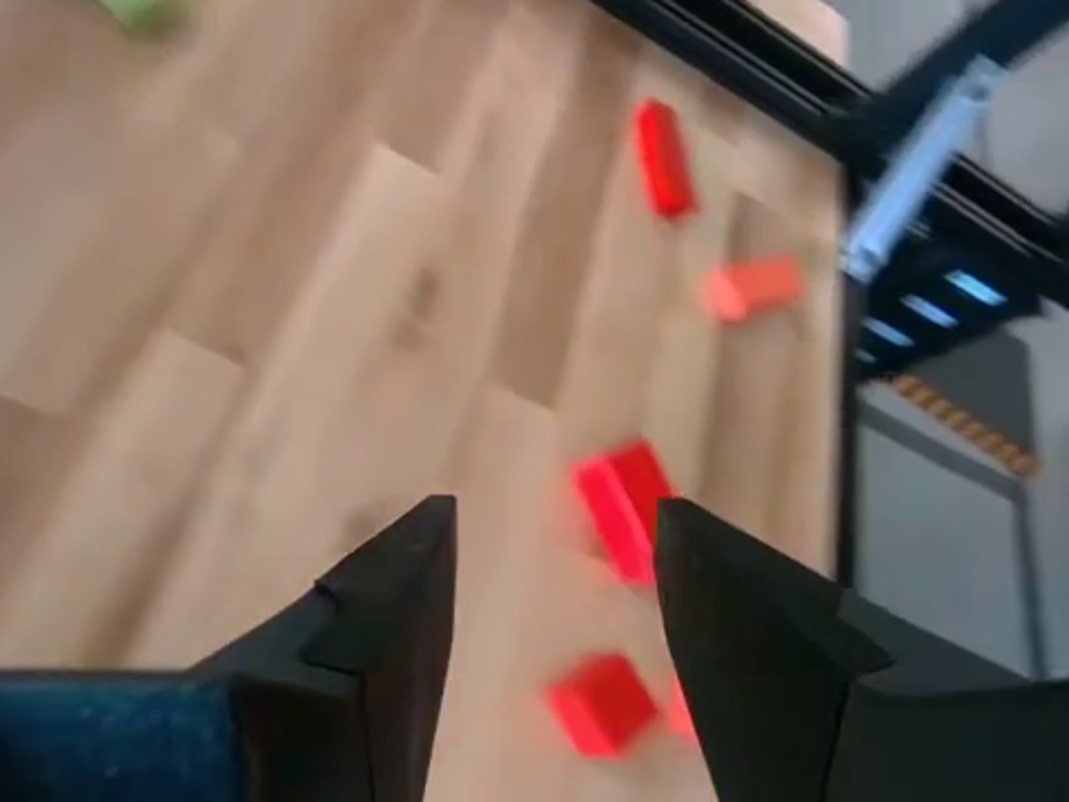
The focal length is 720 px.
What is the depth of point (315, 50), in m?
0.374
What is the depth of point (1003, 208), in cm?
59.3
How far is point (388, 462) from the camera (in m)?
0.315
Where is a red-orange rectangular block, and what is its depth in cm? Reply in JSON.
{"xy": [658, 125], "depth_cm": 45.2}
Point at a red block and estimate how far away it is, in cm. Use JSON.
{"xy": [602, 705], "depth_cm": 28.7}
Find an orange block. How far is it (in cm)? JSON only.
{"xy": [747, 288], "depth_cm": 43.1}
